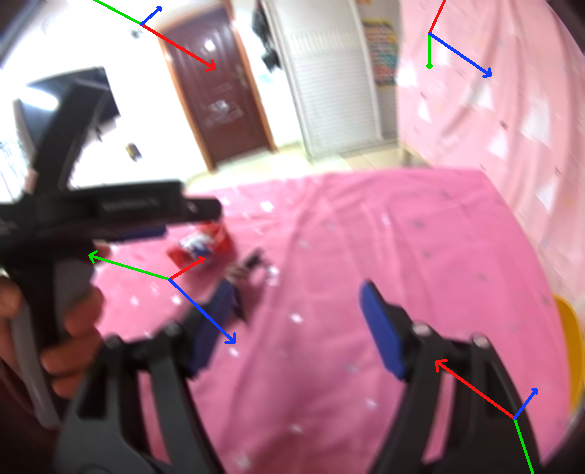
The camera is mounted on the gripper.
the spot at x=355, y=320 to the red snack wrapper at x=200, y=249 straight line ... 6.1 in
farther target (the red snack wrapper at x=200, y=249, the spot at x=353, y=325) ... the red snack wrapper at x=200, y=249
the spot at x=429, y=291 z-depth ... 5.6 in
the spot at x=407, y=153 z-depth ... 60.3 in
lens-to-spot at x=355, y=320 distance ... 5.7 in
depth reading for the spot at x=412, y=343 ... 2.6 in
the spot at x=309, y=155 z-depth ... 82.8 in
